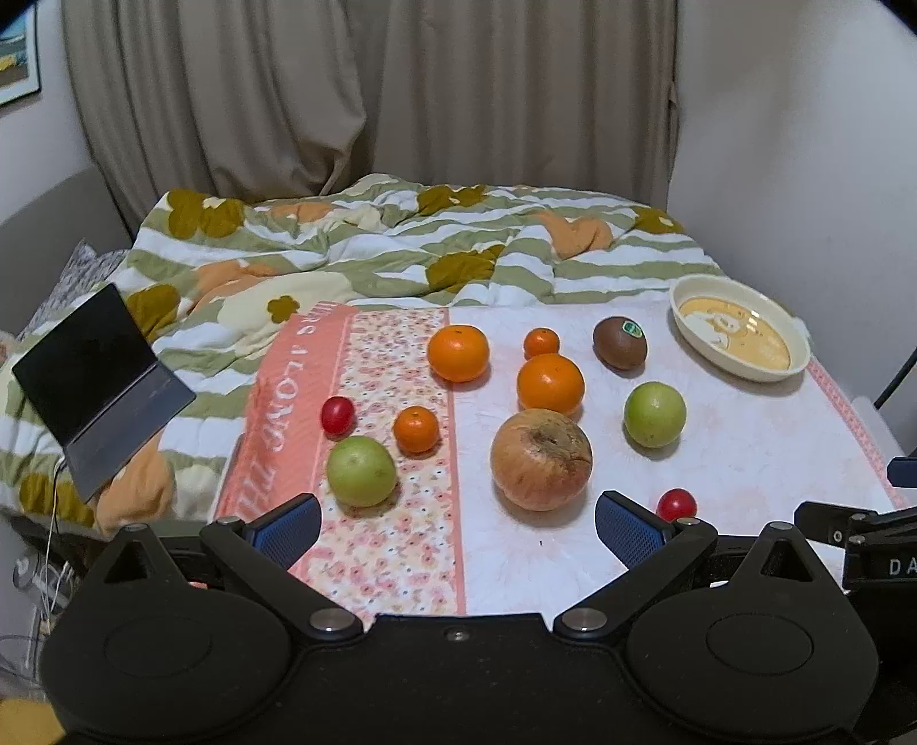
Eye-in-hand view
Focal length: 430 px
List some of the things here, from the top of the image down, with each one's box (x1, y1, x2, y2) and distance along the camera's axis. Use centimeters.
1. white bowl: [669, 275, 811, 382], 49.1 cm
2. brown avocado: [593, 316, 648, 371], 39.7 cm
3. orange fruit: [427, 325, 489, 382], 37.7 cm
4. orange fruit: [523, 328, 560, 359], 40.8 cm
5. orange fruit: [517, 354, 585, 414], 34.4 cm
6. green apple: [624, 382, 687, 448], 32.0 cm
7. red cherry tomato: [320, 396, 355, 436], 34.5 cm
8. orange fruit: [393, 406, 439, 454], 32.9 cm
9. pomegranate: [491, 409, 593, 511], 27.0 cm
10. green apple: [326, 436, 397, 507], 28.4 cm
11. red cherry tomato: [656, 488, 697, 522], 28.0 cm

